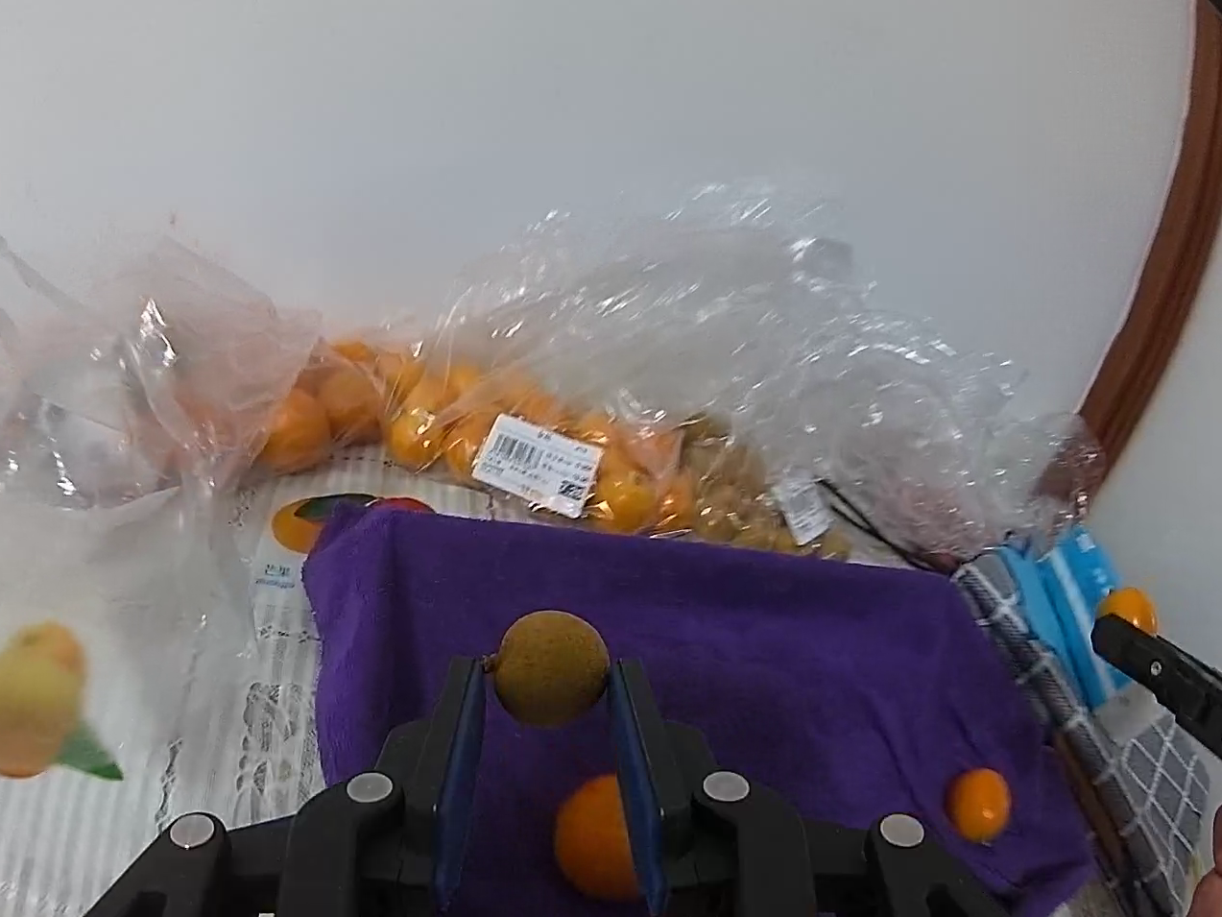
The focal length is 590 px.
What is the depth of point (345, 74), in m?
0.238
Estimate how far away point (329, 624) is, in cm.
19.2
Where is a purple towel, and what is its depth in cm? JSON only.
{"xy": [850, 688], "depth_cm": 25.4}
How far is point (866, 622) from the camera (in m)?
0.283
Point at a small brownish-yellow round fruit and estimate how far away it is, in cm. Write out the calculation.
Pixel: (551, 663)
Opposite edges: (507, 710), (591, 626)
Size in pixels = sqrt((591 - 507)**2 + (710 - 626)**2) = 119 px
True size ~ 2.5 cm
Depth = focal length * true size / size in pixels = 590 * 2.5 / 119 = 12.4 cm
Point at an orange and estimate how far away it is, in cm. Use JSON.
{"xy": [593, 853], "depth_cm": 14.9}
